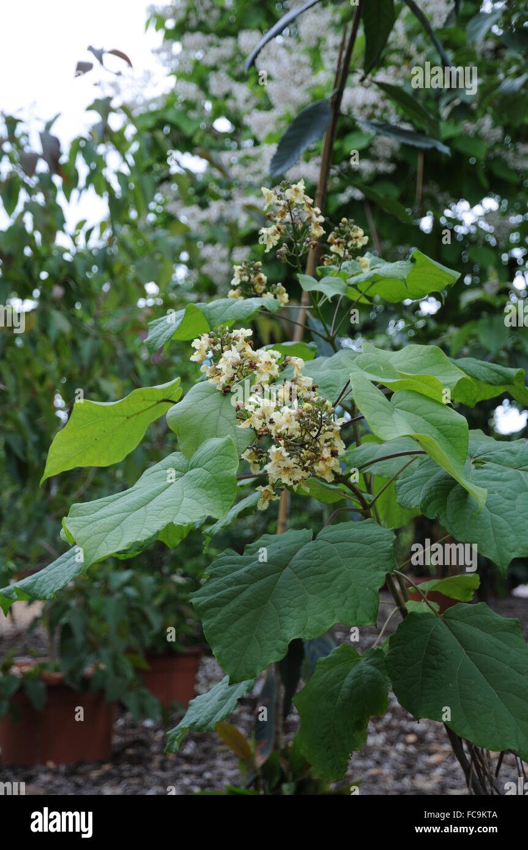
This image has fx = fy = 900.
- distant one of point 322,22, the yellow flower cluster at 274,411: point 322,22
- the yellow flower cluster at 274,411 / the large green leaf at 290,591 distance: 0.185 m
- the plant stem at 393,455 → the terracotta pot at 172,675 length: 1.907 m
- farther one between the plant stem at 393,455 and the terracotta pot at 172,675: the terracotta pot
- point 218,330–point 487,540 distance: 0.376 m
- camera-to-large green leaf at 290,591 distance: 0.916 m
